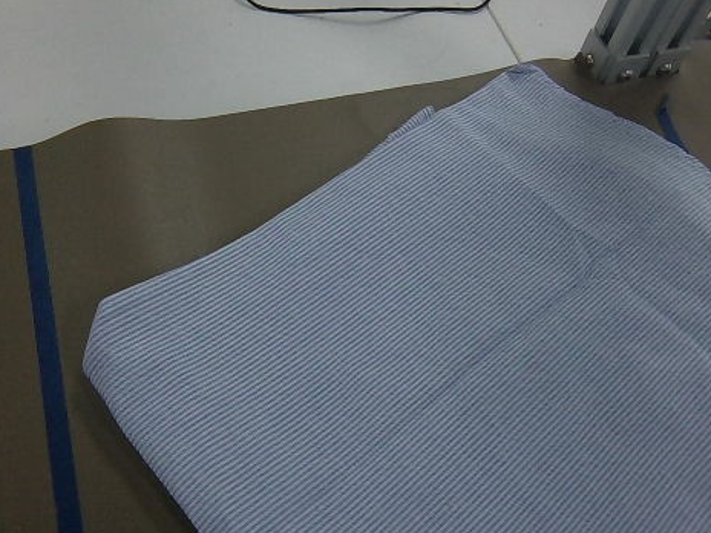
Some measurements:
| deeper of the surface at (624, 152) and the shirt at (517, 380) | The surface at (624, 152) |
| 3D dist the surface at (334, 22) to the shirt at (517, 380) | 419 mm |
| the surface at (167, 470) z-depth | 317 mm |
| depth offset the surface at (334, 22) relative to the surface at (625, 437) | 307 mm |
